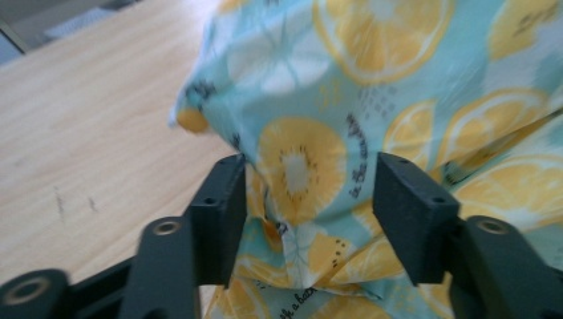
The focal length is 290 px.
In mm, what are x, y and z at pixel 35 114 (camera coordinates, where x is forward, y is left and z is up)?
(286, 247, 45)

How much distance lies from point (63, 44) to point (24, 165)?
21.0 centimetres

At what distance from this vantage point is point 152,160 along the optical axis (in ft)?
0.735

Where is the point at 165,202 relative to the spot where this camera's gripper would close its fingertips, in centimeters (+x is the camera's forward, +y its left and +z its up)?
(8.5, 9.0, -2.2)

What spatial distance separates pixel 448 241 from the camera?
0.071 metres

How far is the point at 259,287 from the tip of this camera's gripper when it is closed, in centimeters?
7.4

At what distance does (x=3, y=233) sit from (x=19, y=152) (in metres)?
0.086

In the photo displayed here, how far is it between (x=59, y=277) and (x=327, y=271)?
10.7 cm

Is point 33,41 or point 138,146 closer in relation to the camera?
point 138,146

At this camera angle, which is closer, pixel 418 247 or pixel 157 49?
pixel 418 247

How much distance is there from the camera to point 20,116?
0.289 m

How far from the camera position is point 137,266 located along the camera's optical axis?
5.7 centimetres

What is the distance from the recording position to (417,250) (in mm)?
75

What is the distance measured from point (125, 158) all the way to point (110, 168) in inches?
0.50

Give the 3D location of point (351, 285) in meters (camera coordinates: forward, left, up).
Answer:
(0.147, -0.036, -0.064)

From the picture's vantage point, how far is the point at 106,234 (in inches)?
7.52

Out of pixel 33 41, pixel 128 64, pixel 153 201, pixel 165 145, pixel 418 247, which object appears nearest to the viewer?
pixel 418 247

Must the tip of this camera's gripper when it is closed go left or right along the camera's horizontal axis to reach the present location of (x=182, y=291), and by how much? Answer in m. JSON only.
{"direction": "left", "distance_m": 0.027}

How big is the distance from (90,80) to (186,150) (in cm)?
17.5

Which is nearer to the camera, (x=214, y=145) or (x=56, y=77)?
(x=214, y=145)

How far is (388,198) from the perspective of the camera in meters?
0.092

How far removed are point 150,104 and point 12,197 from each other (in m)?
0.128

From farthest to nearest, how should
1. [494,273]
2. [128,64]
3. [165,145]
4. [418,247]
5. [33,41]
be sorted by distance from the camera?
[33,41], [128,64], [165,145], [418,247], [494,273]

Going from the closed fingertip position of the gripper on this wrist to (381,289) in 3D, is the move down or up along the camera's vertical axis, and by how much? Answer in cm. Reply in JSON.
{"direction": "down", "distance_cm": 5.7}

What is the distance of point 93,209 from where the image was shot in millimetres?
205

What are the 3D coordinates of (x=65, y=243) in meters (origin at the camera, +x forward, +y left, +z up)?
(0.191, 0.145, -0.056)

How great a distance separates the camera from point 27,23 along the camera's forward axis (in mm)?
1039
